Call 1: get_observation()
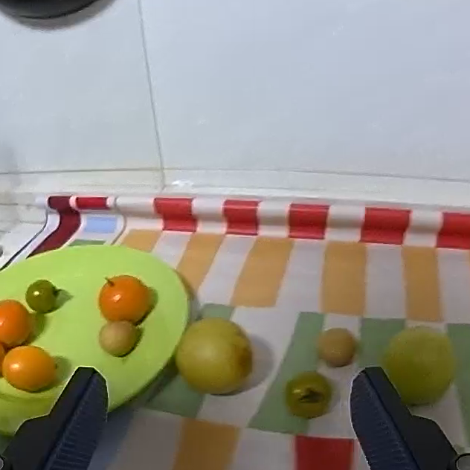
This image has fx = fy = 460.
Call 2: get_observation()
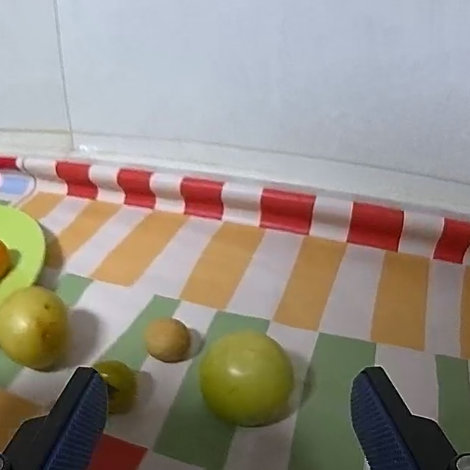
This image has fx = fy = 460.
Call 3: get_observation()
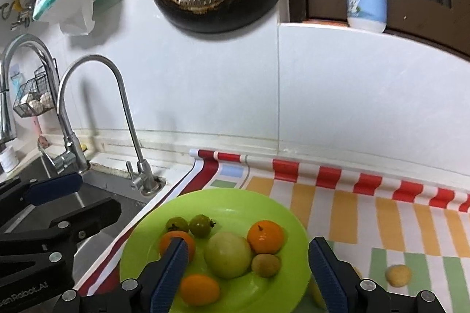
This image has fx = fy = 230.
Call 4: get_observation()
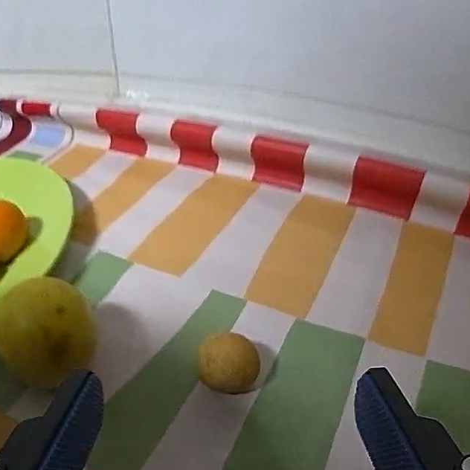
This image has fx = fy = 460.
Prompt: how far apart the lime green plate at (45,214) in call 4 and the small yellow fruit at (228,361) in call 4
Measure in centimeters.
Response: About 16.8 centimeters apart.

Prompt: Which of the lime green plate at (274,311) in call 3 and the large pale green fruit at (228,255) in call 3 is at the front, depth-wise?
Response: The lime green plate is nearer the lens.

